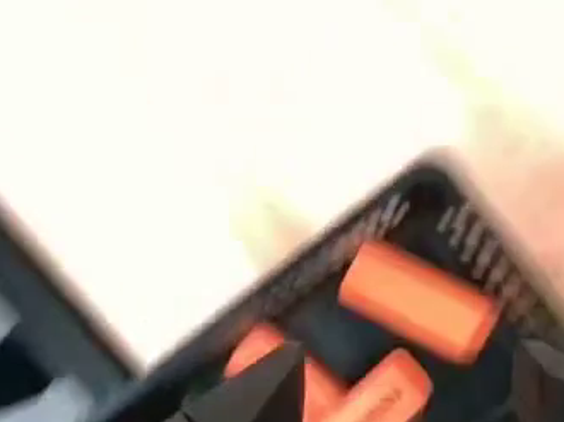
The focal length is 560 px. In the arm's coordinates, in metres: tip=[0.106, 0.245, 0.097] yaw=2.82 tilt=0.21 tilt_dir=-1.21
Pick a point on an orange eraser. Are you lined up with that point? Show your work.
Orange eraser: pixel (397, 291)
Spot straight below the gripper: (426, 283)
Offset right in the image ≈ -0.010 m
Offset up in the image ≈ -0.002 m
Image right, in the arm's axes = (cos(yaw), sin(yaw)) = (cos(2.82), sin(2.82)) = (-0.949, 0.316)
Image up, in the arm's axes = (-sin(yaw), cos(yaw)) = (-0.316, -0.949)
Move = offset right × image right + offset up × image up = -0.010 × (-0.949, 0.316) + (-0.002) × (-0.316, -0.949) = (0.010, -0.001) m
Target = tip + move = (0.106, 0.245) + (0.010, -0.001) = (0.116, 0.244) m
Distance to move = √(0.010² + (-0.001)²) = 0.010 m
Lined up (within 0.02 m)? 0.010 < 0.02, so yes
